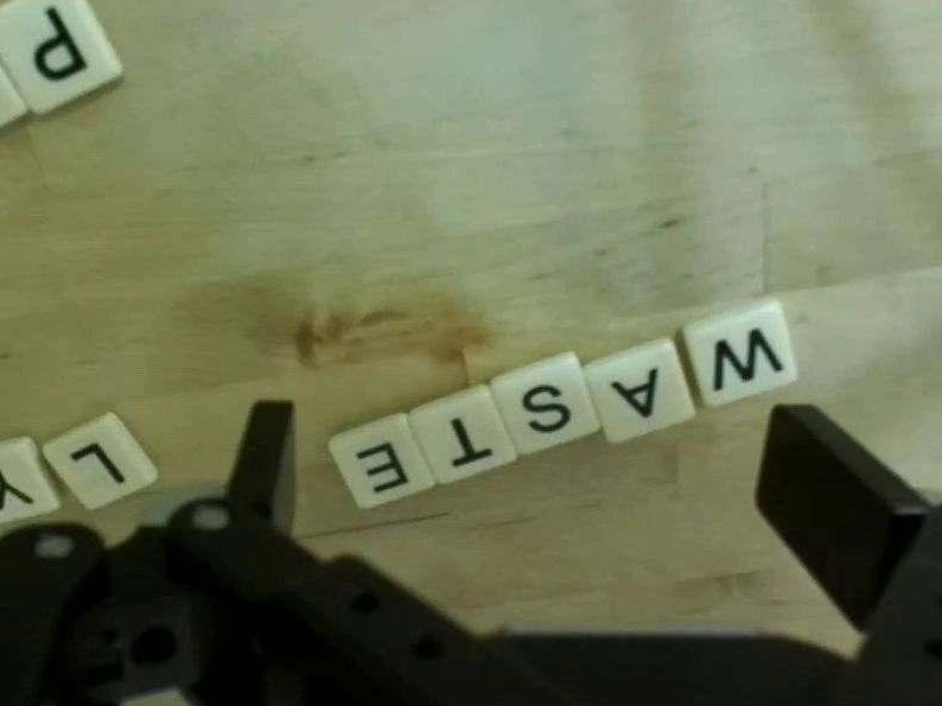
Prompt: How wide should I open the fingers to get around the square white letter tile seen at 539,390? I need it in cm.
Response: 1.8 centimeters

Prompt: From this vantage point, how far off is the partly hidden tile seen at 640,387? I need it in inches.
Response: 7.1 inches

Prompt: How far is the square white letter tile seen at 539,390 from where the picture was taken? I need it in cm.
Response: 18.2 centimeters

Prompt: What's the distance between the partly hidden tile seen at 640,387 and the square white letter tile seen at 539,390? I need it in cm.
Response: 2.0 centimeters

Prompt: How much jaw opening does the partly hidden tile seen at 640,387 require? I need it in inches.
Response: 0.7 inches

